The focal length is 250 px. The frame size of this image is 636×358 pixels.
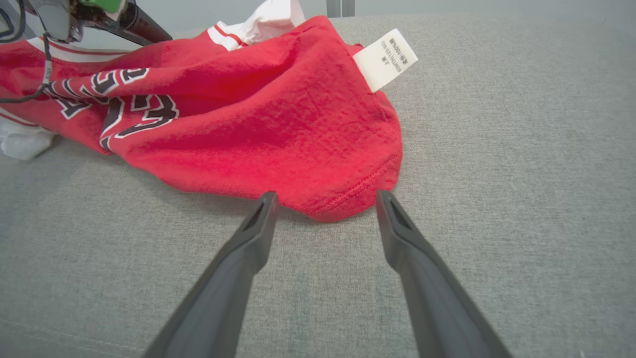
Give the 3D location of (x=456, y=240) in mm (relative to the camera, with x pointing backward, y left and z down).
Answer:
(-151, -87, 39)

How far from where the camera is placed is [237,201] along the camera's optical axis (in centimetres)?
18.0

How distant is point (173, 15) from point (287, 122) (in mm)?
786

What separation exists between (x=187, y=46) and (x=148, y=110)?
6.2cm

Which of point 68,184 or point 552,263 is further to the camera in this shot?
point 68,184

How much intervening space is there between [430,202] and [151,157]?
0.192 metres

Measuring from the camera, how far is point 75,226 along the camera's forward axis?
0.611ft

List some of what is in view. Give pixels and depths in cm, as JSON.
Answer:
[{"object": "garment", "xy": [258, 124], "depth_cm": 15.4}]

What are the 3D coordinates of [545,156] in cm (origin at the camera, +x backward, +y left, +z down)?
(-17.6, -16.8, -1.6)

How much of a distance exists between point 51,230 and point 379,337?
10.19 inches

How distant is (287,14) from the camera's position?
0.183 metres

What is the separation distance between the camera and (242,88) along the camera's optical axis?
7.02 inches

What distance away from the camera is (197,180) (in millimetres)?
156

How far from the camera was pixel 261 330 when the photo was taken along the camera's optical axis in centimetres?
14.3

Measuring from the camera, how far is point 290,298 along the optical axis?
14.8 centimetres

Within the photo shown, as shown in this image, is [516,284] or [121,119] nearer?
[516,284]

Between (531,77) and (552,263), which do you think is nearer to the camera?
(552,263)

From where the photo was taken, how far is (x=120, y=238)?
17.7 cm
